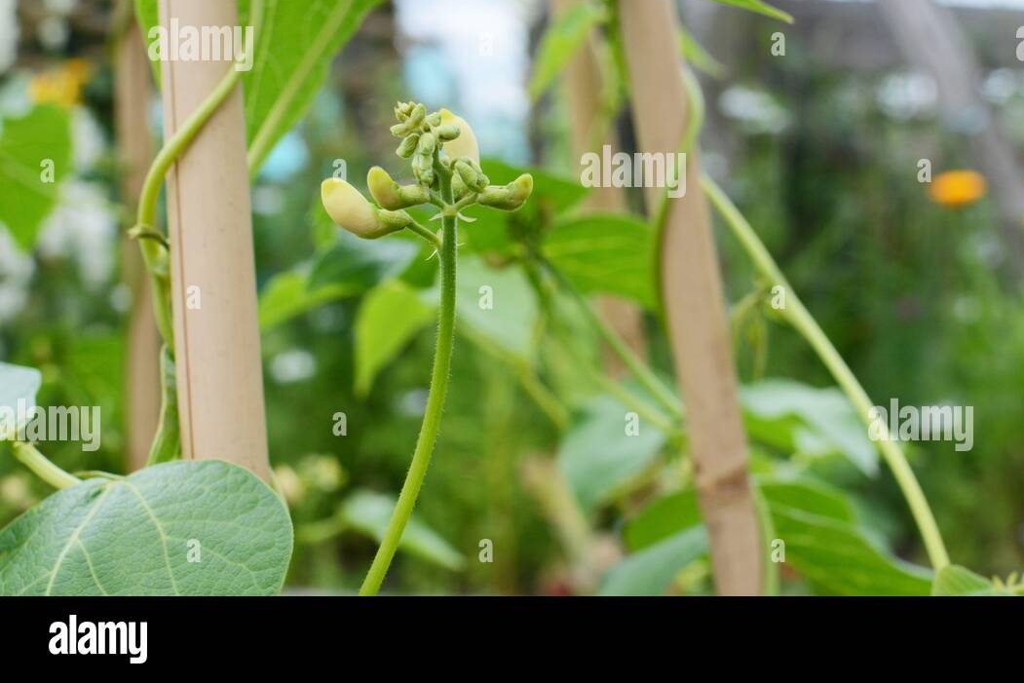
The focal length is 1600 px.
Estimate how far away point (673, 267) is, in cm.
38.1
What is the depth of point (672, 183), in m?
0.37
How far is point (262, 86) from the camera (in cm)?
36.1
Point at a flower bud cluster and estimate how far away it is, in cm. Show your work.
Position in the image: (431, 170)
Opposite edges: (324, 206), (530, 175)
Size in the image = sqrt((530 - 324)^2 + (206 - 175)^2) = 208 px
True size: about 3.5 cm
Distance from the camera = focal length * true size / size in the image = 1600 * 3.5 / 208 = 26.9 cm
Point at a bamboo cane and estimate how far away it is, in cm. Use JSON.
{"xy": [583, 142], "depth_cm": 58.0}
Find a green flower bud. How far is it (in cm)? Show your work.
Position in the image: (359, 211)
Opposite edges: (321, 191), (401, 230)
Size in the image = sqrt((401 - 321)^2 + (230 - 191)^2) = 89 px
True size: about 1.5 cm
Distance from the camera = focal length * true size / size in the image = 1600 * 1.5 / 89 = 27.0 cm
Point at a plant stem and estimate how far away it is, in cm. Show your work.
Position in the image: (834, 369)
Opposite edges: (704, 175), (948, 563)
Size in the image = sqrt((948 - 704)^2 + (563 - 175)^2) = 458 px
True size: about 11.2 cm
Distance from the camera = focal length * true size / size in the image = 1600 * 11.2 / 458 = 39.1 cm
